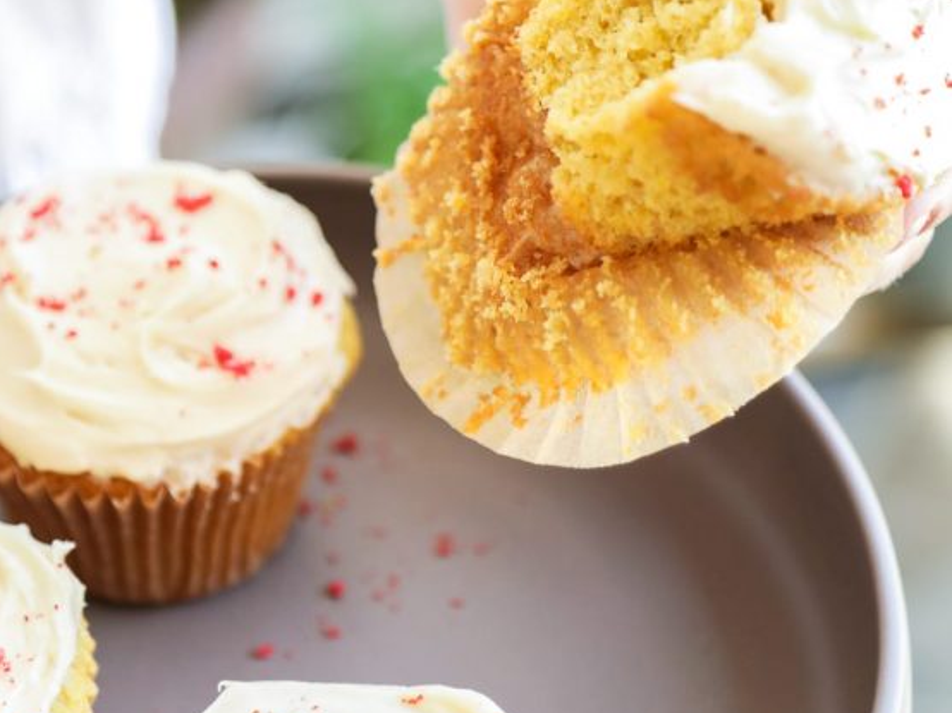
Q: How far into the scene is the peeled cupcake wrapper @ column 646, row 335, counting from the camera (metres)? Number only.
A: 0.443
